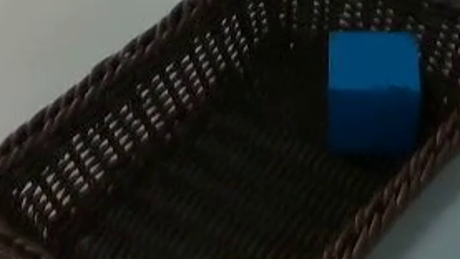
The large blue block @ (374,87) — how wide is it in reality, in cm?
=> Around 5.0 centimeters across.
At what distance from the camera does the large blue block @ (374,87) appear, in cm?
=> Its depth is about 54.1 centimeters.
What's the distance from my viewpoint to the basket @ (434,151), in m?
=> Approximately 0.502 meters.
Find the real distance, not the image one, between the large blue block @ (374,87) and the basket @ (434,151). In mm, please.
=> Roughly 58 millimeters in a straight line.
